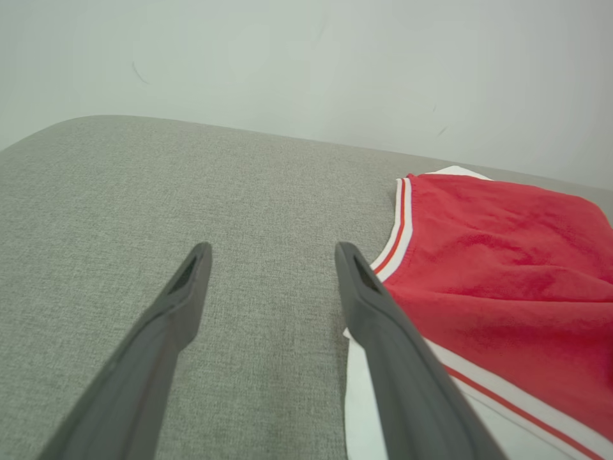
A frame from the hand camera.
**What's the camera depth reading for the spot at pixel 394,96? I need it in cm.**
56.9 centimeters.

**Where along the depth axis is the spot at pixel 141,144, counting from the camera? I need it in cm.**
31.2 centimeters.

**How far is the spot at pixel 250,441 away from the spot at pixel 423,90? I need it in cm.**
59.6 centimeters.

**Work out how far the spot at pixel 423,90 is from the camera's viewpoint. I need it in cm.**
56.7 centimeters.

